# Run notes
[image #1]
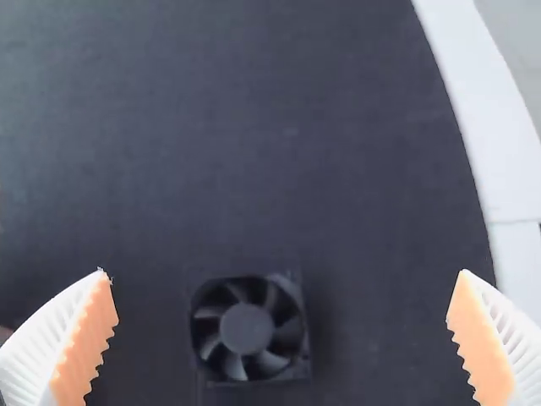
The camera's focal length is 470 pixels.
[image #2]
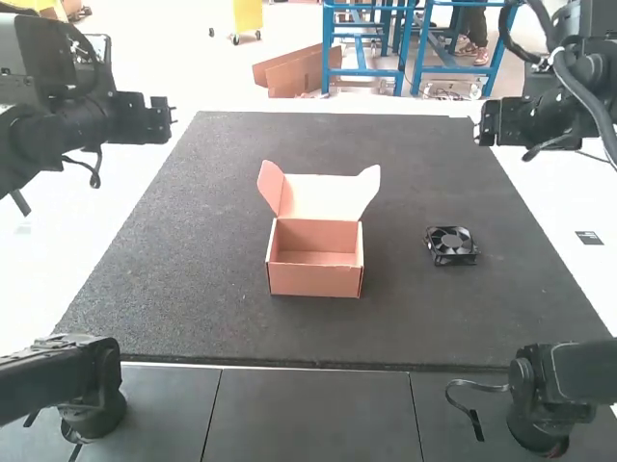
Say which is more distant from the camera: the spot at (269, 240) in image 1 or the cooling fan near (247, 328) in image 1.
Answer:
spot at (269, 240) in image 1
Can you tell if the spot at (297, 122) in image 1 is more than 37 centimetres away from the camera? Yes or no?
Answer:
Yes.
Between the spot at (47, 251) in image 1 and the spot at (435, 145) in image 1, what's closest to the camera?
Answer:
spot at (47, 251) in image 1
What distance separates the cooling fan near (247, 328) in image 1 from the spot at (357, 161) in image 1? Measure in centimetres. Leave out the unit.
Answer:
20.7
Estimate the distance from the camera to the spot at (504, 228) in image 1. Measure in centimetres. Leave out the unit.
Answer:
45.7
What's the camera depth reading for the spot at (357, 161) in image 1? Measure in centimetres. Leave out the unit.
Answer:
46.5
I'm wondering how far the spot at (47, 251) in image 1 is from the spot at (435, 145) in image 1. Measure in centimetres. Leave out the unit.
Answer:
42.2
